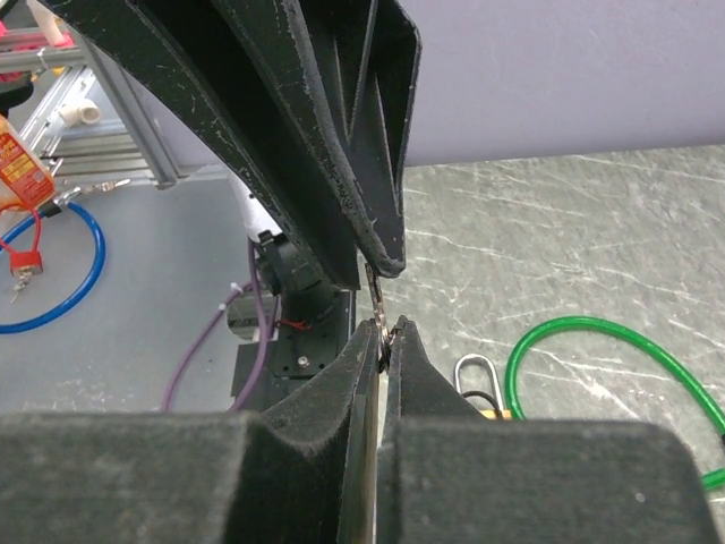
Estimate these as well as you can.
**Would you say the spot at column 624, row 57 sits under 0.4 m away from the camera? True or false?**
false

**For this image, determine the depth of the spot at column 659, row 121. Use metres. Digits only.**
0.728

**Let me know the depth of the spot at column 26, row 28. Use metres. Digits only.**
1.189

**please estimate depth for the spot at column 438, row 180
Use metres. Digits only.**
0.735

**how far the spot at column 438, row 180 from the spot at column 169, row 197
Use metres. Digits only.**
0.411

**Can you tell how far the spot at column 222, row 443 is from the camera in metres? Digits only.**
0.033

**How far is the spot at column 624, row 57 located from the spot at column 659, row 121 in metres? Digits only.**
0.142

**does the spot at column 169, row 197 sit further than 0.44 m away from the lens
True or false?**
true

